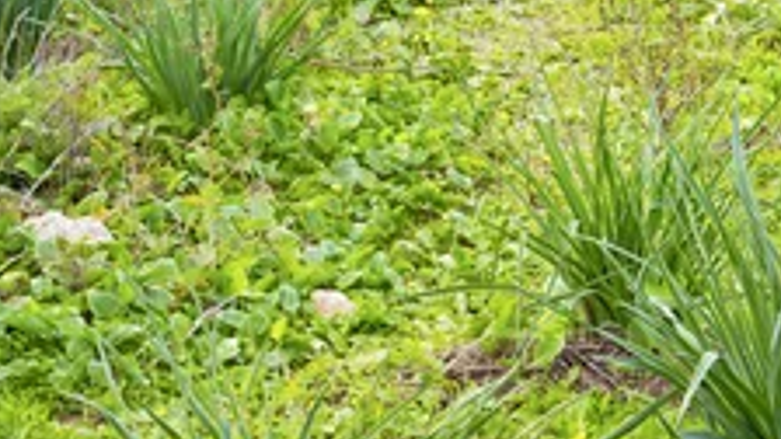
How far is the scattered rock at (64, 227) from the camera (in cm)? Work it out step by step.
Edge pixels: (26, 225), (113, 235)
Actual size: about 20.0 cm
Size in the image = sqrt((113 - 26)^2 + (235 - 225)^2) = 88 px
Focal length: about 2650 px
Distance from the camera = focal length * actual size / size in the image = 2650 * 20.0 / 88 = 602.3 cm
